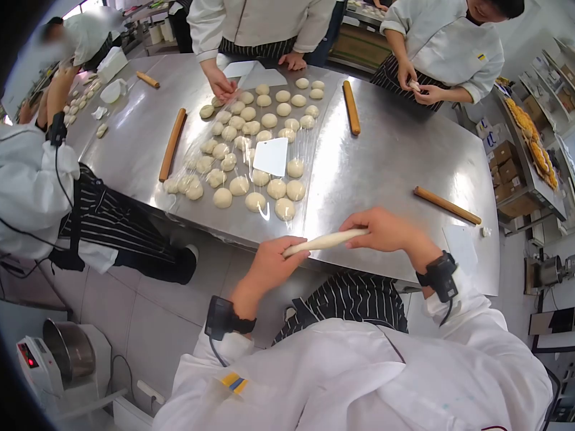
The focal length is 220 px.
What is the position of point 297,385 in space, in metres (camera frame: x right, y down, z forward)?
(0.003, 0.174, 0.178)

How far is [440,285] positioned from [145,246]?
88.1cm

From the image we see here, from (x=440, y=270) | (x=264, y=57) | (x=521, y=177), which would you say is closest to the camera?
(x=440, y=270)

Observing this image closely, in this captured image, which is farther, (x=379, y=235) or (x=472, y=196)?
(x=472, y=196)

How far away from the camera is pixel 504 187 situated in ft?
3.856

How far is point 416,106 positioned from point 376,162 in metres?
0.450

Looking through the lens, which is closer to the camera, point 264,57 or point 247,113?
point 247,113

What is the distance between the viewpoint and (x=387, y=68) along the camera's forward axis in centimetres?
76.9

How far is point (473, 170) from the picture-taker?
690 mm

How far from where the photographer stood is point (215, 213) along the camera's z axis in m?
0.565

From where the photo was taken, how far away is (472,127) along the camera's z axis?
166.6cm

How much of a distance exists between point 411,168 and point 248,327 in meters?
0.679

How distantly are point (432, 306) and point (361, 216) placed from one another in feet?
0.660

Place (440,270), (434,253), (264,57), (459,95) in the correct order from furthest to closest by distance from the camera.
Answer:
1. (264,57)
2. (459,95)
3. (434,253)
4. (440,270)

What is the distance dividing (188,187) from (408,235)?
52.7cm

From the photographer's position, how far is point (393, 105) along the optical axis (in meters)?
0.751

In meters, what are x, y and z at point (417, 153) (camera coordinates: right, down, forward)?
(0.471, -0.234, 0.688)

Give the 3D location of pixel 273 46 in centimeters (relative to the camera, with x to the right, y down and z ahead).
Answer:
(-9.0, -73.9, 76.5)

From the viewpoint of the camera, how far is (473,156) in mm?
730

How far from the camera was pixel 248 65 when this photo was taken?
75.9cm

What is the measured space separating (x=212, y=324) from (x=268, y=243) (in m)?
0.166

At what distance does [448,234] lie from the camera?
0.580 metres

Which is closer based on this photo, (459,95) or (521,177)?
(459,95)
